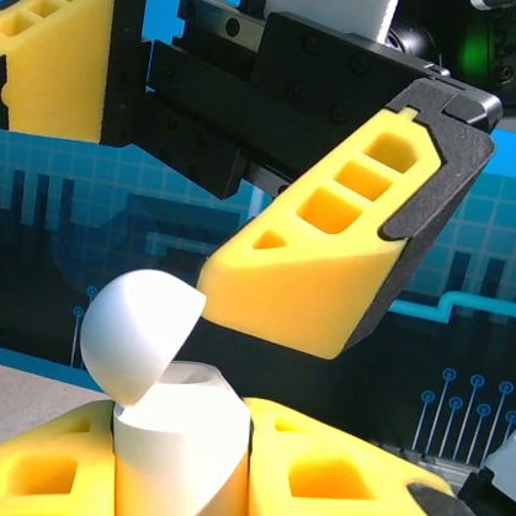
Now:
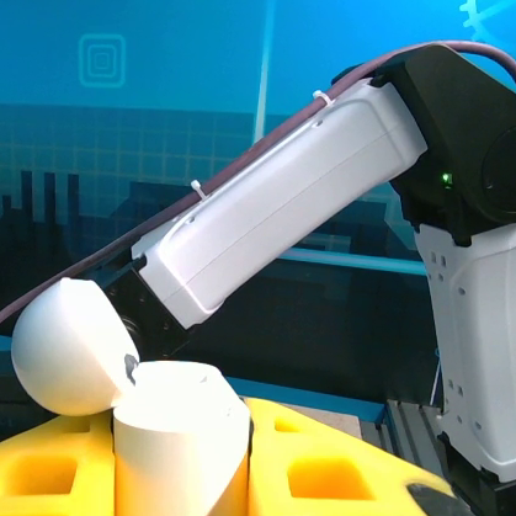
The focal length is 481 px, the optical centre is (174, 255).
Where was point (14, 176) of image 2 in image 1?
[5, 175]
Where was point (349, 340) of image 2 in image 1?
[336, 376]
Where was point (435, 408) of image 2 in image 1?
[416, 453]
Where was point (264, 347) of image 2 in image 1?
[248, 376]
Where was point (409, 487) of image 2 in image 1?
on the gripper
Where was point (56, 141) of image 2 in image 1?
[54, 143]
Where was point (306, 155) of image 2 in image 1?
hidden
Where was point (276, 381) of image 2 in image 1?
hidden
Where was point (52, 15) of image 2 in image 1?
hidden
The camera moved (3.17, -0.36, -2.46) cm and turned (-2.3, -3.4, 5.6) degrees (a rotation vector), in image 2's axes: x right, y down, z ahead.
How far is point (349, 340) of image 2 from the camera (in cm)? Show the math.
Match in image 1: (336, 376)
Lens distortion: small
Without the rotation = (336, 376) rotated by (2.3, 3.4, -5.6) degrees = (377, 340)
Parallax in x = 377 - 349 = 28 px
Pixels from centre = 377 - 174 = 203 px
Depth = (focal length · move right - pixels from centre · move ahead) / parallax = (481 · 3.17 - 203 · (-2.46)) / 28 = (1524.77 - (-499.38)) / 28 = 2024.15 / 28 = 72.3 cm
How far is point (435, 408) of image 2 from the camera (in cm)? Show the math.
Match in image 1: (416, 453)
Lens distortion: small
Without the rotation = (416, 453) rotated by (2.3, 3.4, -5.6) degrees = (467, 411)
Parallax in x = 467 - 435 = 32 px
Pixels from centre = 467 - 174 = 293 px
Depth = (focal length · move right - pixels from centre · move ahead) / parallax = (481 · 3.17 - 293 · (-2.46)) / 32 = (1524.77 - (-720.78)) / 32 = 2245.55 / 32 = 70.2 cm
